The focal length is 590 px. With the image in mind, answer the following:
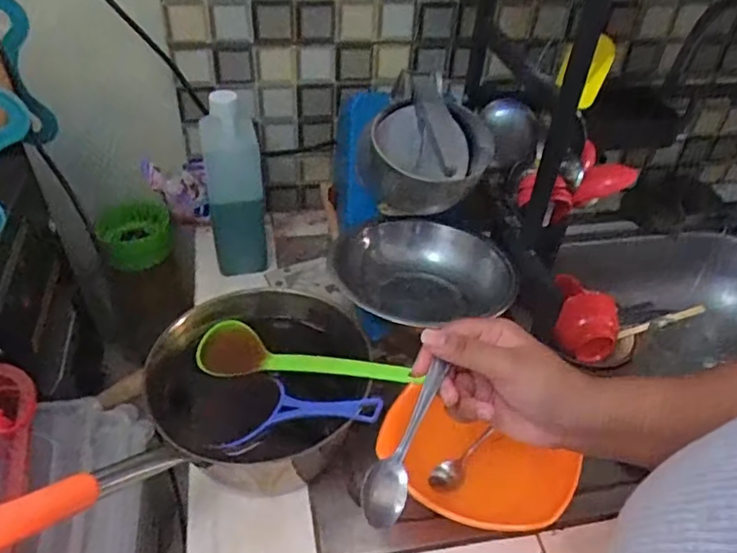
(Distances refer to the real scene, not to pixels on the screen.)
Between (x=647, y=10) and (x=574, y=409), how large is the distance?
26.30 inches

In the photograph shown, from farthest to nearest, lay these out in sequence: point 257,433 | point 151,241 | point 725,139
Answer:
1. point 725,139
2. point 151,241
3. point 257,433

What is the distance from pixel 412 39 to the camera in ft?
2.452

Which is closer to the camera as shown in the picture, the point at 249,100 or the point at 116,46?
the point at 116,46

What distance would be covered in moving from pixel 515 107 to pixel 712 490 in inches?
17.08

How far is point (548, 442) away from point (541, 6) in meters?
0.590

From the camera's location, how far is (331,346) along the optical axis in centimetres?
59.2

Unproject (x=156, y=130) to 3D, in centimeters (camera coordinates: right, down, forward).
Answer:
(-27.0, -18.6, 75.4)

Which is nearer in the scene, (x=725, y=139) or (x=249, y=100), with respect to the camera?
(x=249, y=100)

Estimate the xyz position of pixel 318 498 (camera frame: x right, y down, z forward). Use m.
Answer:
(-0.045, 0.202, 0.539)

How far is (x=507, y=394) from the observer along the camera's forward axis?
39.0 cm

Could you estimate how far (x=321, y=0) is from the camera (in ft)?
2.246

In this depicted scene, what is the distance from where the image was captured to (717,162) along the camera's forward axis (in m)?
0.962

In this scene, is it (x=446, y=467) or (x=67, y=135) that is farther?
(x=67, y=135)

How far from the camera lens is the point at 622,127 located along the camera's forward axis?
0.824m

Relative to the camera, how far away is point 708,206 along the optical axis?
1.011 meters

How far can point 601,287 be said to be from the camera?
935 millimetres

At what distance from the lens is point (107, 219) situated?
83.4 cm

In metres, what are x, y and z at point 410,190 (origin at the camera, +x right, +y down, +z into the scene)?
(0.039, -0.080, 0.548)

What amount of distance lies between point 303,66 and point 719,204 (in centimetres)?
74.2

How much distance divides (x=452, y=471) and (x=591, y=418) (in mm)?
187

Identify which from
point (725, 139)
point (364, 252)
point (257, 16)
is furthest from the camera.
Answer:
point (725, 139)

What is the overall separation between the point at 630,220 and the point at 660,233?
51 millimetres
